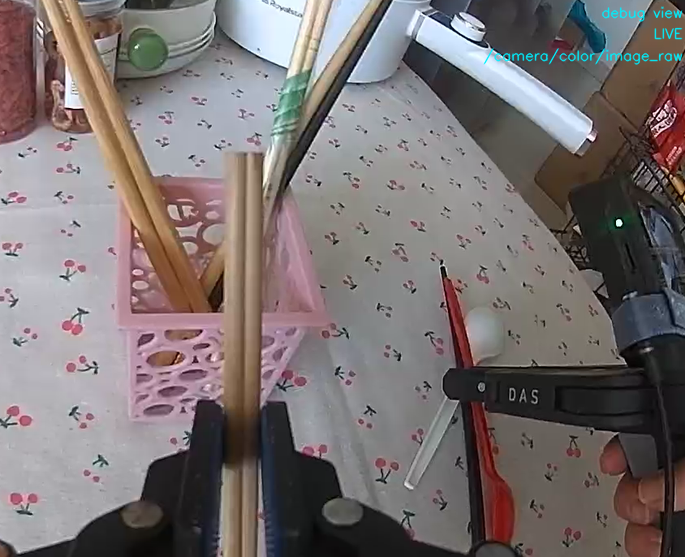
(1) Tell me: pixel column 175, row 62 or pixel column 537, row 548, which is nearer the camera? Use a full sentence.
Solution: Pixel column 175, row 62 and pixel column 537, row 548 differ in depth, and the closer of them is pixel column 537, row 548.
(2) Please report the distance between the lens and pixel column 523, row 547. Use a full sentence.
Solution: Along the camera's viewing axis, pixel column 523, row 547 is 260 mm out.
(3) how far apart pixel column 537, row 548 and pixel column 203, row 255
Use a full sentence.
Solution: The Euclidean distance from pixel column 537, row 548 to pixel column 203, row 255 measures 264 mm.
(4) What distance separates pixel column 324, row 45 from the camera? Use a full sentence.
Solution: Looking through the camera, pixel column 324, row 45 is about 441 mm away.
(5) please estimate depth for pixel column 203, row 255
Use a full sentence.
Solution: The distance between the lens and pixel column 203, row 255 is 235 mm.
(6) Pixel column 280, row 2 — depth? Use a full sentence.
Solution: Pixel column 280, row 2 has a depth from the camera of 407 mm.
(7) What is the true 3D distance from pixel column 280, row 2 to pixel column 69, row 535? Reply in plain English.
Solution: Straight-line distance, pixel column 280, row 2 to pixel column 69, row 535: 442 mm.
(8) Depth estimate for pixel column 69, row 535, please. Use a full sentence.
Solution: The estimated depth of pixel column 69, row 535 from the camera is 180 mm.
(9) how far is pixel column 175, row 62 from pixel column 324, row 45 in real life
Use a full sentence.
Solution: The Euclidean distance from pixel column 324, row 45 to pixel column 175, row 62 measures 142 mm.
